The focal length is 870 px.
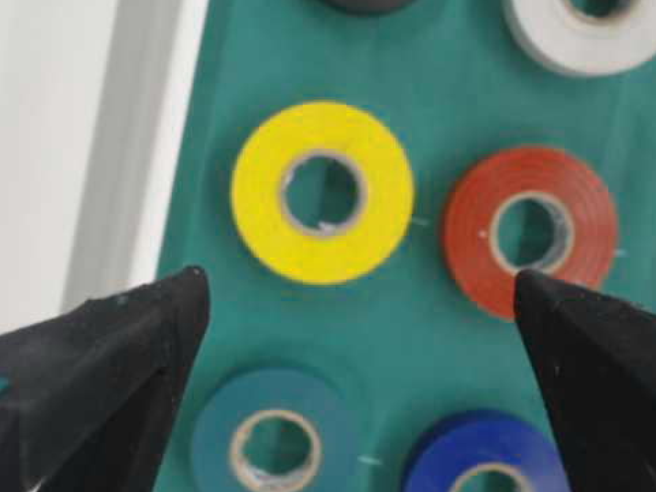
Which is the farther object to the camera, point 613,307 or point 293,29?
point 293,29

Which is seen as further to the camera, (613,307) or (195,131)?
(195,131)

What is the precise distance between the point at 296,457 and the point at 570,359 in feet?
0.875

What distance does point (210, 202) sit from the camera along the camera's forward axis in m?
0.378

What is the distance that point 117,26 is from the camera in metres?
0.375

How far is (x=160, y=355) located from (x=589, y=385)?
0.066 metres

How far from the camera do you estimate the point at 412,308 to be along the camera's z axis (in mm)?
386

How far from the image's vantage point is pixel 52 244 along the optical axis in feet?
1.252

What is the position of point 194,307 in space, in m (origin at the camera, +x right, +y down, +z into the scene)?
(-0.024, 0.011, 0.156)

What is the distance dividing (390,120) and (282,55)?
0.054 metres

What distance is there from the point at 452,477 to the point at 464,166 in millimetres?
136

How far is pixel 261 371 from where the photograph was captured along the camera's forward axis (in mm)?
366

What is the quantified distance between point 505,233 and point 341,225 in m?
0.075

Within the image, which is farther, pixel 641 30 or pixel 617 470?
pixel 641 30

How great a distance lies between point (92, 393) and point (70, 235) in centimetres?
28.3

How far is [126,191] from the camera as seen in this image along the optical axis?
1.239 ft

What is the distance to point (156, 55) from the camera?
0.370 meters

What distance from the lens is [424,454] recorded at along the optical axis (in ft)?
1.230

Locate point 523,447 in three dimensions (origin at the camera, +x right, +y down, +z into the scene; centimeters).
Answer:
(8.5, 8.8, 37.6)

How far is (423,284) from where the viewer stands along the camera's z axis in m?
0.386

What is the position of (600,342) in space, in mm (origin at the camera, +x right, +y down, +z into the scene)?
(38, 14, 120)
